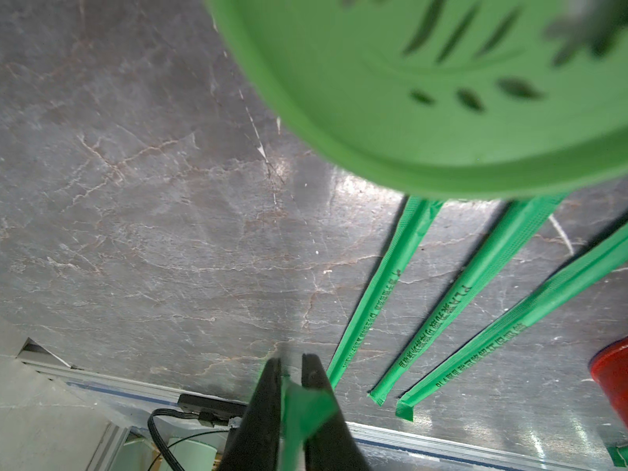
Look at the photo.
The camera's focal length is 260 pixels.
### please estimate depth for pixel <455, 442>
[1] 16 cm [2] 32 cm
[2]

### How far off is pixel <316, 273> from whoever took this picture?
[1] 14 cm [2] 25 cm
[1]

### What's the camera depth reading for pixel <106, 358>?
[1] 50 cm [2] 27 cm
[2]

